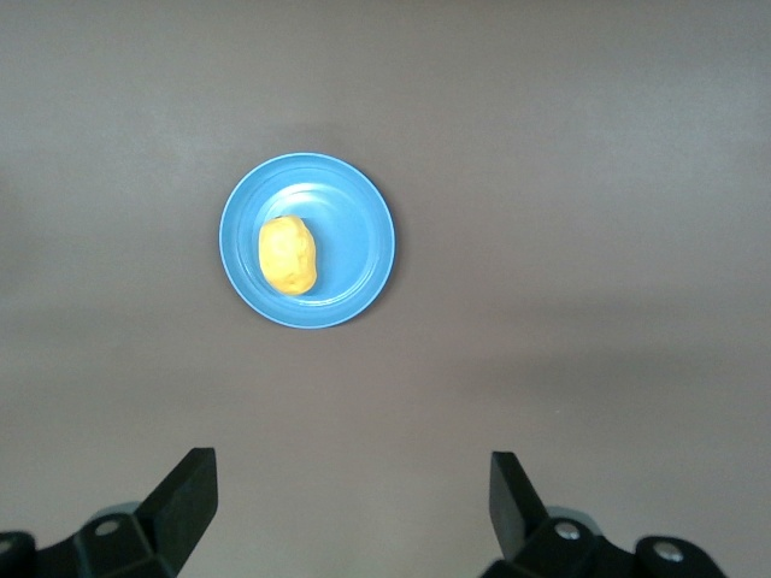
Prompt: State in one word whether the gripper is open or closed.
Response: Open

Prompt: need width of the potato at (288, 255)
Response: 6.1 centimeters.

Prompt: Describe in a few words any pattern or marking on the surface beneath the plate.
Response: Plain, with no clear pattern

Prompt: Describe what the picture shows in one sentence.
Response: A lumpy yellow object sits on a round blue plate on a plain grayish surface, with two black gripper fingers at the bottom edge.

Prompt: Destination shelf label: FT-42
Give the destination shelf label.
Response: The destination shelf label is FT-42.

